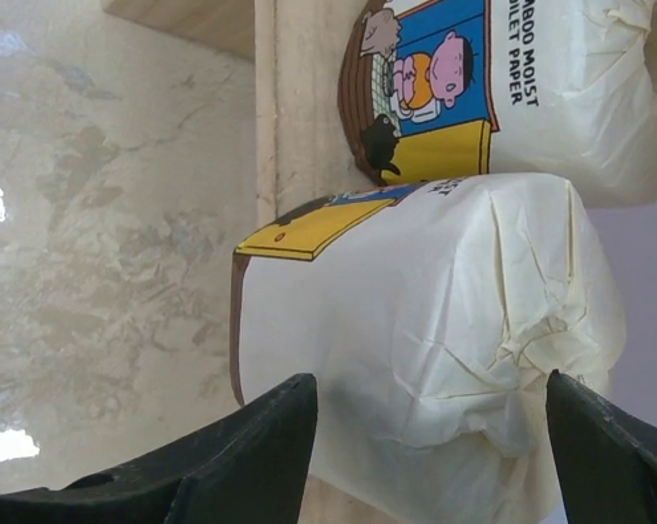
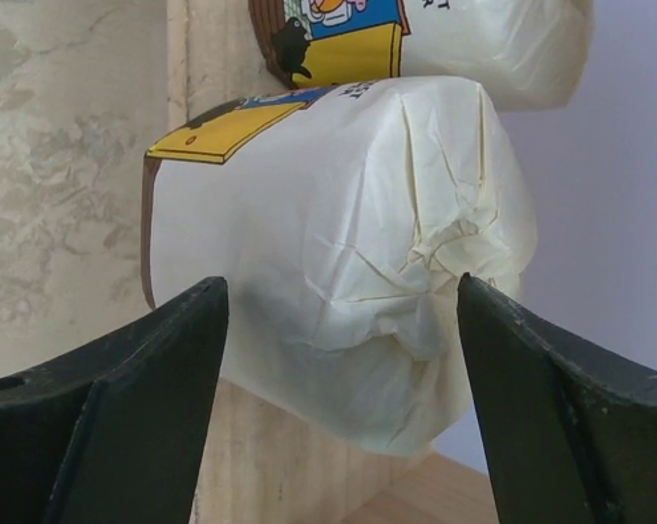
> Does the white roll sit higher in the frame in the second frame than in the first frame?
yes
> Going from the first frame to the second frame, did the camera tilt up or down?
down
